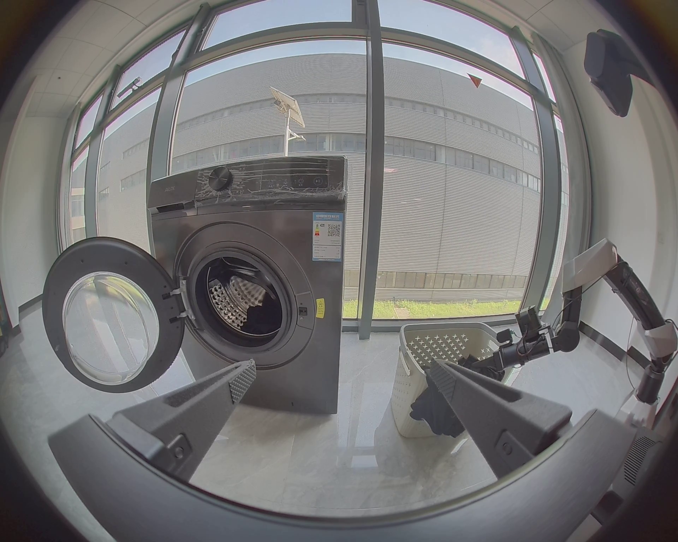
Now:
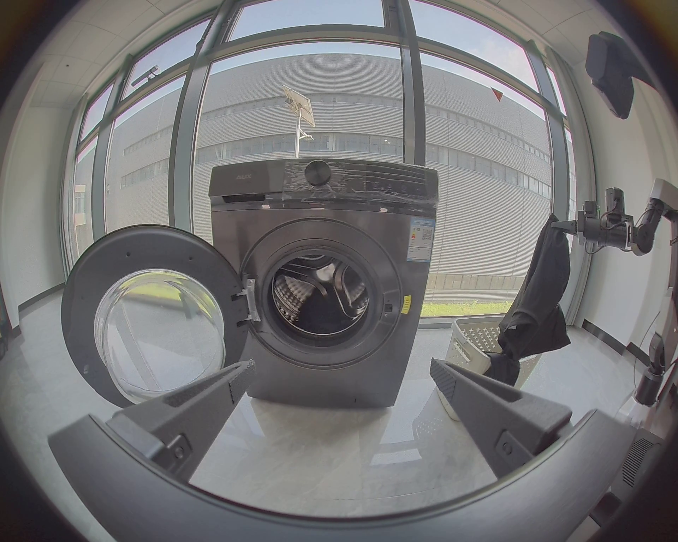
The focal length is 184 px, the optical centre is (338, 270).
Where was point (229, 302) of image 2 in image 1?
[161, 301]
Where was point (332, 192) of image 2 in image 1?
[232, 195]
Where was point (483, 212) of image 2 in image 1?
[458, 207]
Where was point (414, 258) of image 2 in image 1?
[320, 258]
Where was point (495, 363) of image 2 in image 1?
[432, 382]
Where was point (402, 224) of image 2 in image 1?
[304, 221]
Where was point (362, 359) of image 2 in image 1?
[287, 362]
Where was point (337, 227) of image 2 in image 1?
[242, 228]
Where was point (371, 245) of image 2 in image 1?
[274, 245]
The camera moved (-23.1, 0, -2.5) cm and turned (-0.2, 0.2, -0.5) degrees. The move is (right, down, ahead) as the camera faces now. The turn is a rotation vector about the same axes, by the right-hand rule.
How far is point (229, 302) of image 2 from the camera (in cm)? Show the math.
Match in image 1: (161, 301)
Lens distortion: too large to triangulate
Estimated depth ≈ 41.1 cm
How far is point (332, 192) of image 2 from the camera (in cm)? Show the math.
Match in image 1: (232, 195)
Lens distortion: too large to triangulate
Estimated depth ≈ 39.4 cm
